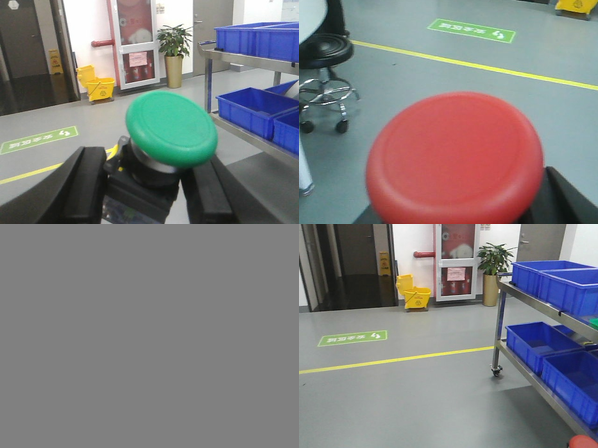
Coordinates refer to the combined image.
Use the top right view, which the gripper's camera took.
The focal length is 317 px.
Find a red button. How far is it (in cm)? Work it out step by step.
Location: (455, 165)
Endpoints: (367, 168), (542, 168)
Size in the image = 542 - 367 = 175 px
Real size: about 4.1 cm
Distance from the camera = focal length * real size / size in the image = 317 * 4.1 / 175 = 7.4 cm
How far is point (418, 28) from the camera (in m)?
2.924
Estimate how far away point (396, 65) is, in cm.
232.9
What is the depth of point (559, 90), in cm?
217.5
